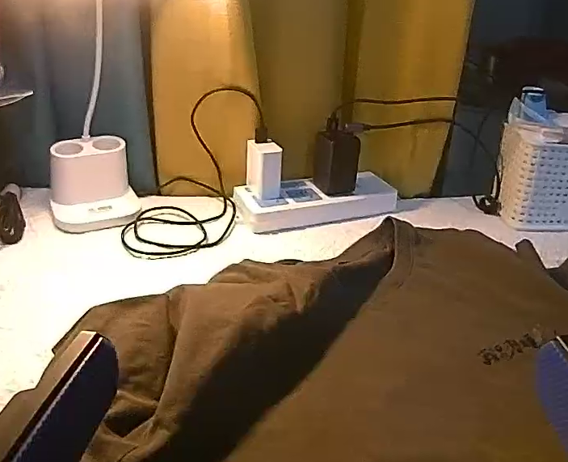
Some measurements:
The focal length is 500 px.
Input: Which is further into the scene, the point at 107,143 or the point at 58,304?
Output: point at 107,143
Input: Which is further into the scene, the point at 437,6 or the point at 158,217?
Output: point at 158,217
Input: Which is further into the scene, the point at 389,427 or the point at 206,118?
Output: point at 206,118
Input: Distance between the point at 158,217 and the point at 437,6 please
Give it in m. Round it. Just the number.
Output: 0.39
